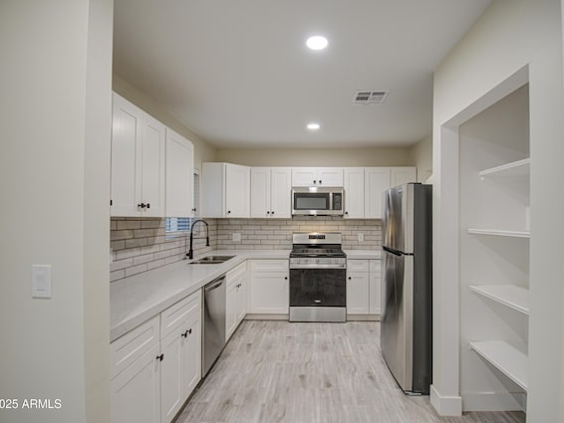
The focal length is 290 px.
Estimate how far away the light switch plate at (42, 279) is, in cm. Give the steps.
Edges: (41, 264), (41, 298)
Real size: about 12.7 cm
Size in pixels = 298 - 264 = 34 px
Depth = focal length * real size / size in pixels = 290 * 12.7 / 34 = 108.3 cm
